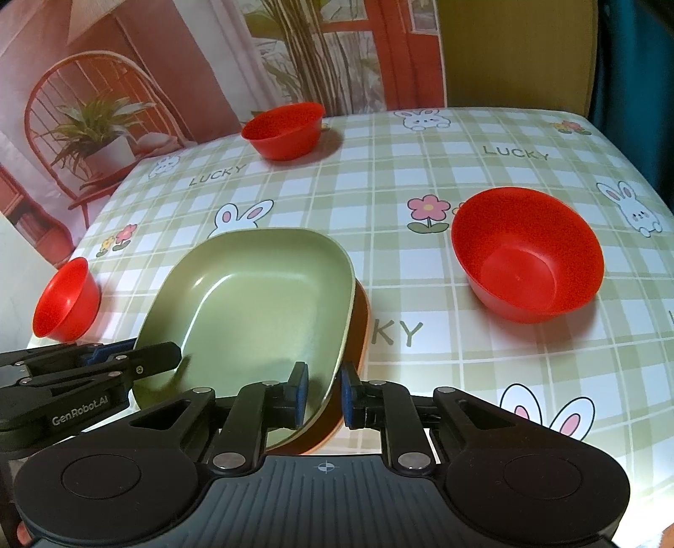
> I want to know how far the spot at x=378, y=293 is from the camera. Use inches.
Roughly 10.0in from the viewpoint.
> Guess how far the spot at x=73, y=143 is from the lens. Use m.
It's about 0.516m away.
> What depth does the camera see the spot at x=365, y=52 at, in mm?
It's 405mm away.
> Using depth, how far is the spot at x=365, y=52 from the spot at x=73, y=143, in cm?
I'd say 68.1cm.
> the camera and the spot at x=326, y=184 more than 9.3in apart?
Yes
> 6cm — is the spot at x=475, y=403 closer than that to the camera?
No
